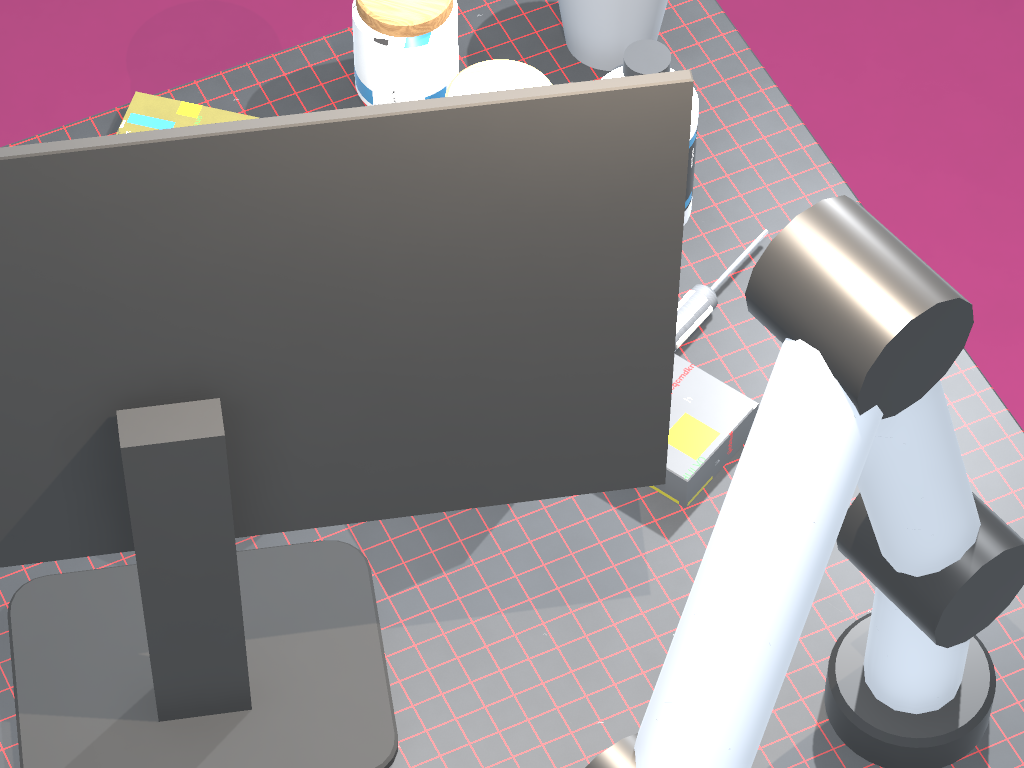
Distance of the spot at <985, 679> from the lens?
6.6 feet
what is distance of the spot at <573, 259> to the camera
5.9 feet
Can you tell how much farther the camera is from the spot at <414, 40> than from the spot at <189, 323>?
1.6 feet
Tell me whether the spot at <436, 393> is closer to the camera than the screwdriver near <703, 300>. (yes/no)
yes
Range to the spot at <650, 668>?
6.8 feet
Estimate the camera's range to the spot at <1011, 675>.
6.8 feet
